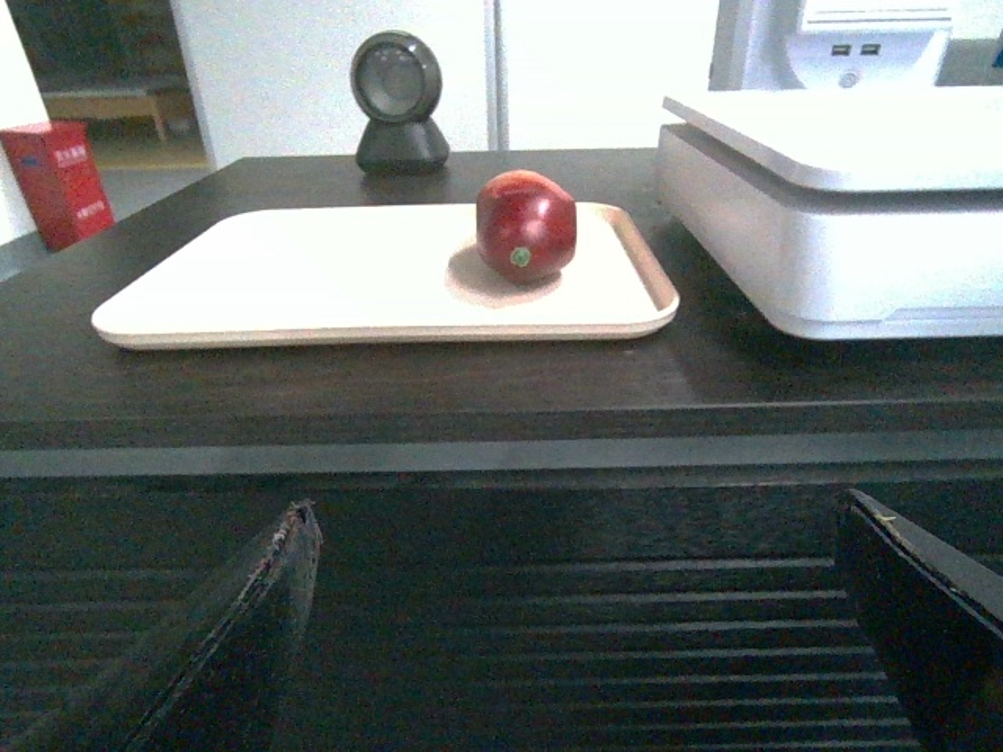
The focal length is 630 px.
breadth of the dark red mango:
5.7 cm
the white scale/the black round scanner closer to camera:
the white scale
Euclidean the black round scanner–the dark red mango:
39.3 cm
